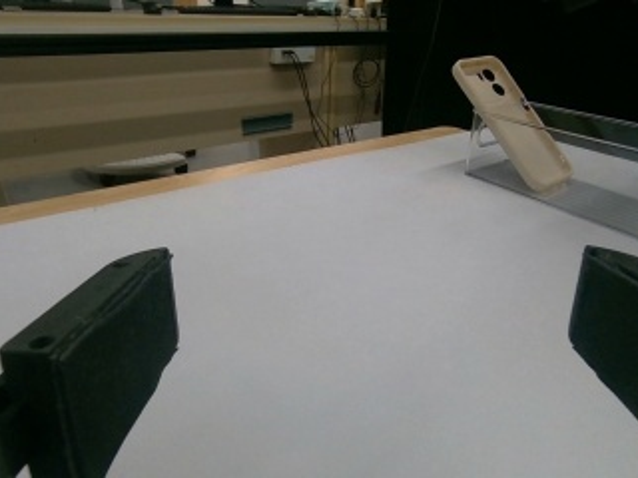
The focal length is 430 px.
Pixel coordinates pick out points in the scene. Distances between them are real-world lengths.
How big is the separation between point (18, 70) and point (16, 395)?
1.393 metres

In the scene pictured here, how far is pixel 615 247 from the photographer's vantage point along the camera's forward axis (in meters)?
0.349

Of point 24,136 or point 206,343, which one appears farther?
point 24,136

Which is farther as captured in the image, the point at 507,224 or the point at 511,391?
the point at 507,224

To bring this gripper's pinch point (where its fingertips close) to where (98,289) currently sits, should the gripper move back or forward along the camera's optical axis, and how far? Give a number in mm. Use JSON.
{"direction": "back", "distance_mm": 39}

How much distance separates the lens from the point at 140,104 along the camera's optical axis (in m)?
1.343

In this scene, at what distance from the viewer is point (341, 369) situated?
8.88 inches

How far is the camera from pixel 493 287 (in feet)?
0.964

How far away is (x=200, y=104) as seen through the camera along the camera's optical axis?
1446mm

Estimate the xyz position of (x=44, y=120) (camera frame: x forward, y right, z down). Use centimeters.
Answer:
(122.2, -77.1, -33.4)

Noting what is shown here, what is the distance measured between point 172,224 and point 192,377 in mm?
180

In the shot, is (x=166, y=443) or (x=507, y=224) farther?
(x=507, y=224)

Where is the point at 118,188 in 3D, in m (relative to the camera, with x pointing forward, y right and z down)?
(0.484, -0.223, -0.057)

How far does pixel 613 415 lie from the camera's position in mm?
202

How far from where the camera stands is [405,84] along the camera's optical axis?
1.515 meters

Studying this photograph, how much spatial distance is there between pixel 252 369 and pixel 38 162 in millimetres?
1324

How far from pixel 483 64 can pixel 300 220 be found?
303mm

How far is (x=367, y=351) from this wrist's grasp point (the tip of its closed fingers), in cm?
13.7

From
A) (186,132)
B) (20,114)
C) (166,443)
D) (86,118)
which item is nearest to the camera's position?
(166,443)

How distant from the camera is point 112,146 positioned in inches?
53.19

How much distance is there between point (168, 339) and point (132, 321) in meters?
0.016

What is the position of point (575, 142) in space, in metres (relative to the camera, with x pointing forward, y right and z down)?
(0.452, 0.272, -0.103)

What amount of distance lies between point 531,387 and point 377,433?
86mm

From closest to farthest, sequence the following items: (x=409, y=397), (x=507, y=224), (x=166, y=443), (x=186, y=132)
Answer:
(x=166, y=443) → (x=409, y=397) → (x=507, y=224) → (x=186, y=132)

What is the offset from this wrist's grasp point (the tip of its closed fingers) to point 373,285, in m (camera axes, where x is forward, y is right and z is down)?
(0.181, 0.026, 0.024)

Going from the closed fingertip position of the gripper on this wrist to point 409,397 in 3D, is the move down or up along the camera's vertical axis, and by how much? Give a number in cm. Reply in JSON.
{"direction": "down", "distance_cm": 7.0}

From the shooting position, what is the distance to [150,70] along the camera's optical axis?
1315 millimetres
